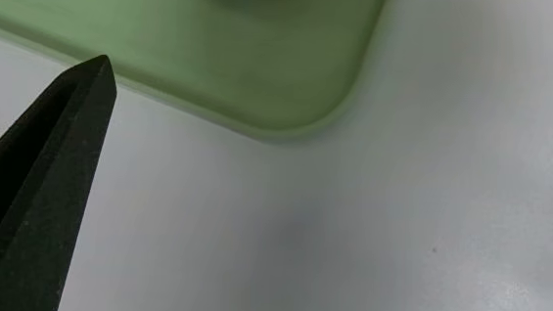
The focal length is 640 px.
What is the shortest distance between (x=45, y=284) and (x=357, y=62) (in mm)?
175

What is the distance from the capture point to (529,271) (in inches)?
9.40

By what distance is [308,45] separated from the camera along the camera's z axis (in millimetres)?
252

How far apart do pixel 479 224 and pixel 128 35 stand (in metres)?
0.16

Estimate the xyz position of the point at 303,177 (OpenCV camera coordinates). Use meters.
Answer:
(0.011, 0.008, 0.255)

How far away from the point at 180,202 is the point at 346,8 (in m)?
0.10

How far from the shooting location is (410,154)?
247mm

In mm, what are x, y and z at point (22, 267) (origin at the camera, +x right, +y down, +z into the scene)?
(-33, 15, 86)

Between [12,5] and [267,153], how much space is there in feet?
0.43

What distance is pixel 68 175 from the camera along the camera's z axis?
0.10 m

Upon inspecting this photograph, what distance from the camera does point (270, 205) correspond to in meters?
0.26

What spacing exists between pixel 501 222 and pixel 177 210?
0.423 ft

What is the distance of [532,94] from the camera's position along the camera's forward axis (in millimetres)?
237

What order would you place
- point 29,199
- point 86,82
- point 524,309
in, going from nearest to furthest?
point 29,199, point 86,82, point 524,309

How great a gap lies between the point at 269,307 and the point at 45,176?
17.9 cm

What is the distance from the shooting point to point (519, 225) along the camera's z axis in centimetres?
23.9

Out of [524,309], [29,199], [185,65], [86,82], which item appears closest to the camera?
[29,199]

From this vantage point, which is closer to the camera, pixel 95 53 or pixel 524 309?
pixel 524 309

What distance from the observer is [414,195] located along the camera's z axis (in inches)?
9.72

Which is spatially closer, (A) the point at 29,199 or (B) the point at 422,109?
(A) the point at 29,199

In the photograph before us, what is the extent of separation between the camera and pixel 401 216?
24.8cm

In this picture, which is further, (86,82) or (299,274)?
(299,274)

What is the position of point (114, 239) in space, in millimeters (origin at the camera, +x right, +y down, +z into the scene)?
(-68, 35, 273)
